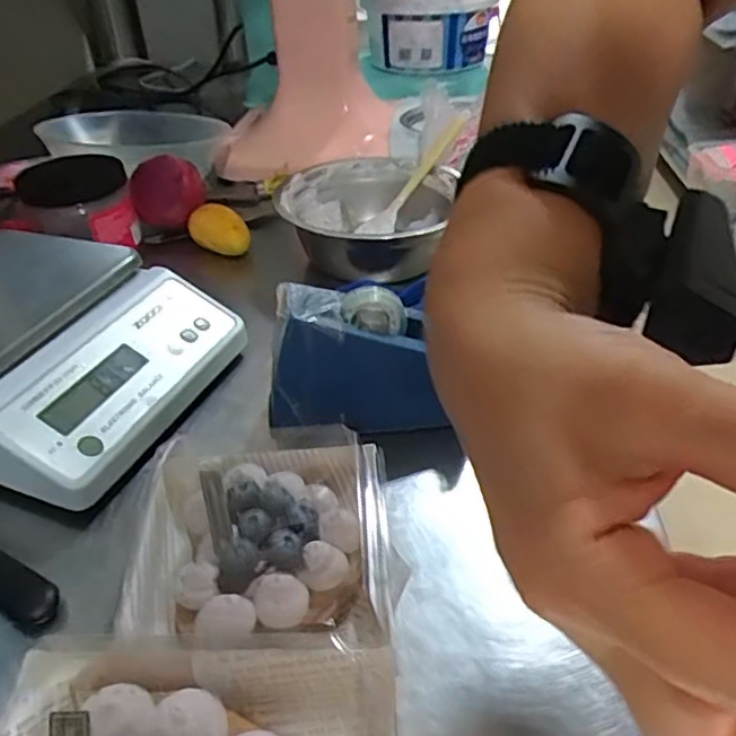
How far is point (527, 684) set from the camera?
0.996 feet

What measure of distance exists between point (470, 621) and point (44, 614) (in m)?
0.217

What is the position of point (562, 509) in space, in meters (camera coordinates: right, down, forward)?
(0.041, 0.030, 0.139)

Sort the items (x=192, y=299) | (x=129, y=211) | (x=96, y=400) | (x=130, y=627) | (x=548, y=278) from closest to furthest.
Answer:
(x=548, y=278), (x=130, y=627), (x=96, y=400), (x=192, y=299), (x=129, y=211)

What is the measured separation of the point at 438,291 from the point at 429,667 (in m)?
0.199

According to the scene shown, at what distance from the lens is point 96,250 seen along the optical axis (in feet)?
1.730

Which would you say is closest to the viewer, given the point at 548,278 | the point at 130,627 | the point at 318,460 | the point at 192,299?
the point at 548,278

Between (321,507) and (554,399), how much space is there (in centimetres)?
21.3

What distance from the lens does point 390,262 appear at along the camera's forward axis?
587 mm

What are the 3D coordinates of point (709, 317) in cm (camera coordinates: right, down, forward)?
(10.7, -1.6, 20.6)

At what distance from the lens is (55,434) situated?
0.391m

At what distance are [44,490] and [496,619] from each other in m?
0.265

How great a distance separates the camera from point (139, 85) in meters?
1.215

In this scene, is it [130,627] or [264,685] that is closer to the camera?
[264,685]

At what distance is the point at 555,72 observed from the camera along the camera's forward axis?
9.11 inches

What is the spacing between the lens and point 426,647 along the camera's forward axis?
317 millimetres

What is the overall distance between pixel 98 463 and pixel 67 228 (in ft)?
1.056

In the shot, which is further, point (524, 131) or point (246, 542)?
point (246, 542)

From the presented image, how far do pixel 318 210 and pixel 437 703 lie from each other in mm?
494

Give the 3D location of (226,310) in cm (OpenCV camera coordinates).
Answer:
(-10.9, -4.4, 50.8)

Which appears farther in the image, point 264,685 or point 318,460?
point 318,460

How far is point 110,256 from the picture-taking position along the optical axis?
20.60 inches

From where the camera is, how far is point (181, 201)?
2.251ft
